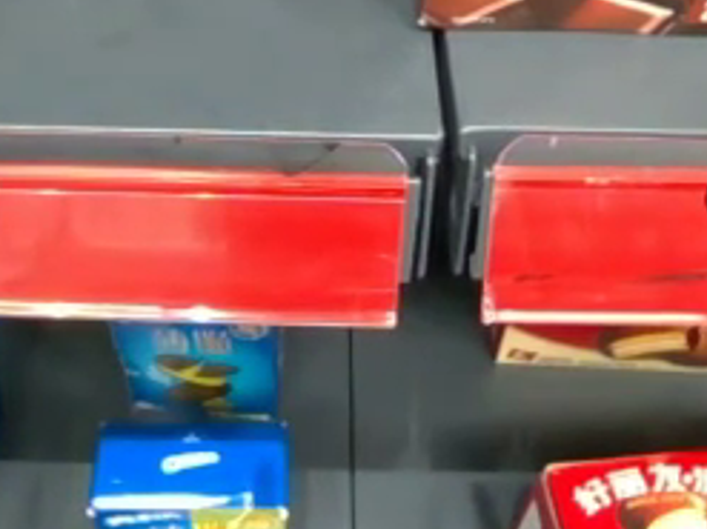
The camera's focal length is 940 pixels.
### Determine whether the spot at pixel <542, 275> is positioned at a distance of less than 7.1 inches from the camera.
no

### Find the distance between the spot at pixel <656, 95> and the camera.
8.9 inches

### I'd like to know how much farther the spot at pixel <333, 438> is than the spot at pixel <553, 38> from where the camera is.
14.8 inches

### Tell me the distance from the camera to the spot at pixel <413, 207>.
8.7 inches

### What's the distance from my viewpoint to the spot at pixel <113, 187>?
8.5 inches

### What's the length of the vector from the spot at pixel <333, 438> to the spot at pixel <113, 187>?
16.5 inches

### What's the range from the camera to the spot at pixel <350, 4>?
9.7 inches

